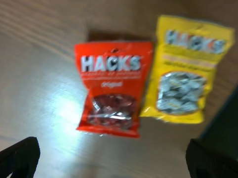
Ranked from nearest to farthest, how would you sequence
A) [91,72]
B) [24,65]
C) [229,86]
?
[91,72] → [24,65] → [229,86]

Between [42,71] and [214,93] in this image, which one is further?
[214,93]

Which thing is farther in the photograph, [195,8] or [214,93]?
[214,93]

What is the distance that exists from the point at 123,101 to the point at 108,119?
39mm

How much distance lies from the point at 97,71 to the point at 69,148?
0.17 m

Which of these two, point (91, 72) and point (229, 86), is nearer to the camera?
point (91, 72)

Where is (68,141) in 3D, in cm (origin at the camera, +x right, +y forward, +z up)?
(-9.8, 30.7, -10.1)

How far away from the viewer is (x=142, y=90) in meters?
0.28

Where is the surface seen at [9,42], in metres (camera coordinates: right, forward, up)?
(-0.174, 0.246, 0.075)

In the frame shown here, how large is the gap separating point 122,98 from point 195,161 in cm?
16.6

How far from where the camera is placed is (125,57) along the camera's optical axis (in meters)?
0.24

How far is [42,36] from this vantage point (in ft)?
0.81

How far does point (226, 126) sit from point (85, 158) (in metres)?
0.26

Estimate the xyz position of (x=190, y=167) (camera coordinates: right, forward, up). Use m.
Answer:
(0.040, 0.092, -0.045)

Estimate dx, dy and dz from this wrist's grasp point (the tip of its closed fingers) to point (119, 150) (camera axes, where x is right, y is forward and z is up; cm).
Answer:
(0.5, 22.4, -8.7)

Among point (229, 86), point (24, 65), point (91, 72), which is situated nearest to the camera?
point (91, 72)

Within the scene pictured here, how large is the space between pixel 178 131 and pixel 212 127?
0.06 meters

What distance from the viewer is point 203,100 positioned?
270 millimetres

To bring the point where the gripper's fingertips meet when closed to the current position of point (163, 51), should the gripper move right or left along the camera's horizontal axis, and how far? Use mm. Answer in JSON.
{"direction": "right", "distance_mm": 70}

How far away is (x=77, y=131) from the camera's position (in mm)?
302

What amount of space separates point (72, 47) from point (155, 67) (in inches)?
5.33

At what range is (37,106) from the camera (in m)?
0.28

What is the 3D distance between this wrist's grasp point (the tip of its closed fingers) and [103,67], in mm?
159

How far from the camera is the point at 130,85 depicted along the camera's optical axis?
0.808ft

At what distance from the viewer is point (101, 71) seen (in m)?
0.24

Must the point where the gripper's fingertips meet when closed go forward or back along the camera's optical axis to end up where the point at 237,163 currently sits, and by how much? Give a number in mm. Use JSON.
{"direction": "back", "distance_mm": 28}

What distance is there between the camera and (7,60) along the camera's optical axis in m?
0.26
